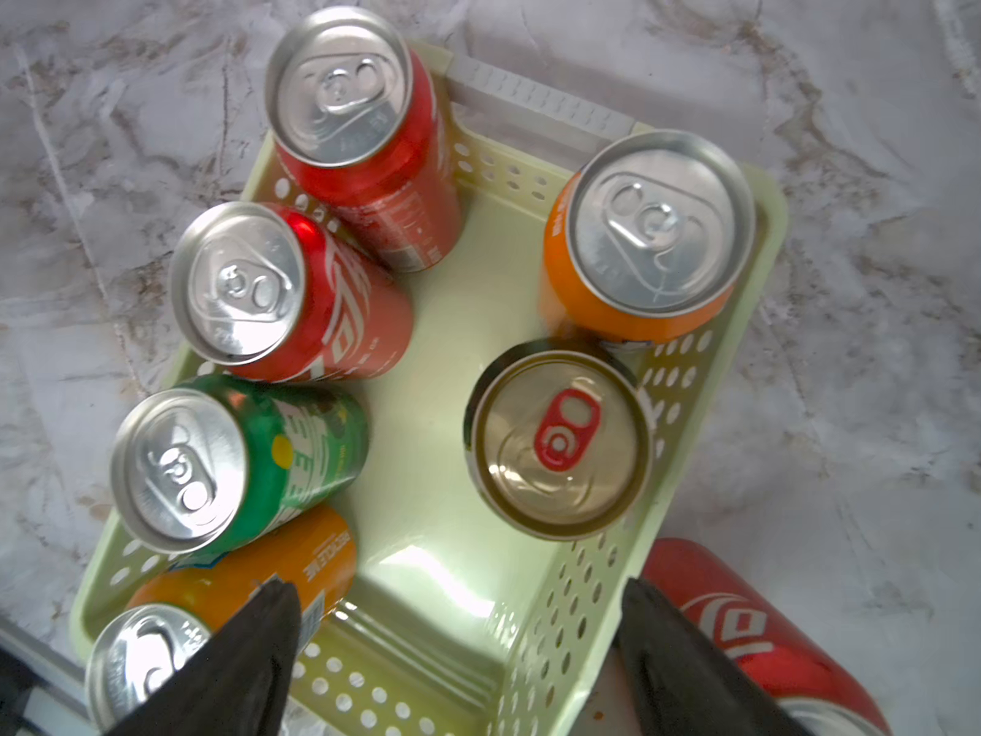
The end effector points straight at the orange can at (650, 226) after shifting 0.057 meters right and 0.067 meters up.
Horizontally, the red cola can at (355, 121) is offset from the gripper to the left.
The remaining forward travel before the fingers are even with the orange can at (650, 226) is 0.068 meters.
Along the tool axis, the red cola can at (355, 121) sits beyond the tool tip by 0.102 meters.
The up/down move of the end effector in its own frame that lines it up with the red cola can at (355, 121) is 0.095 meters up.
